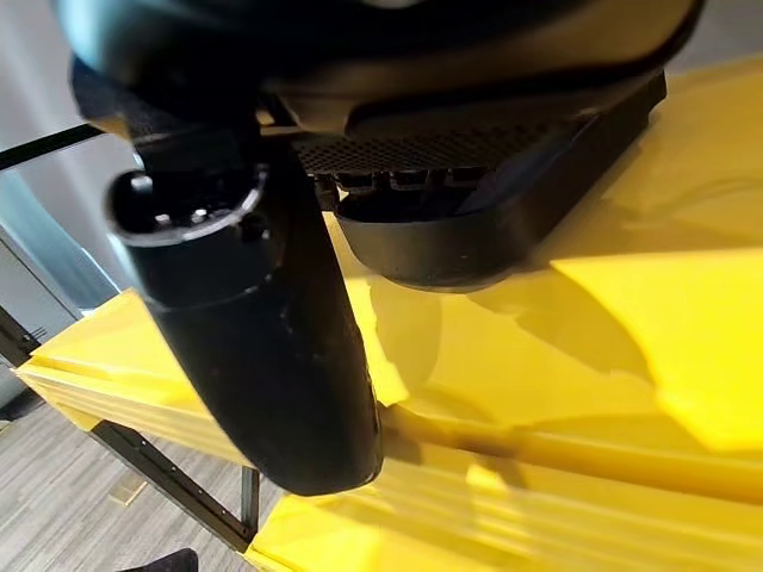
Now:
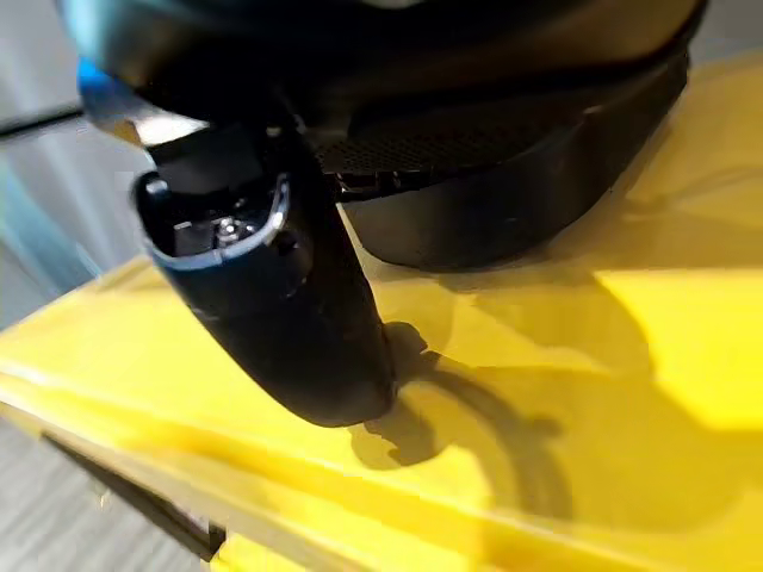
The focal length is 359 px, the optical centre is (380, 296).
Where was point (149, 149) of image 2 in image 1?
on the gripper
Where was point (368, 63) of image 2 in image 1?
on the gripper
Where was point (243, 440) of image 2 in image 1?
hidden
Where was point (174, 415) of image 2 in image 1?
hidden
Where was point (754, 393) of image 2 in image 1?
[677, 342]
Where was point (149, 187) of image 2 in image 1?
on the gripper
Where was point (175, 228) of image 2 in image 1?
on the gripper
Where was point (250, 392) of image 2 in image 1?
hidden
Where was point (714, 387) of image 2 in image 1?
[651, 339]
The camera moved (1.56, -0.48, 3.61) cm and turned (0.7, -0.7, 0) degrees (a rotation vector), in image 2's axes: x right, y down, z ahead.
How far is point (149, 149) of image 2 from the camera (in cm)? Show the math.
Match in image 1: it moves with the camera, so can't triangulate
Depth ≈ 5.7 cm
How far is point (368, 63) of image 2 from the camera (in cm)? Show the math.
Match in image 1: it moves with the camera, so can't triangulate
Depth ≈ 4.6 cm
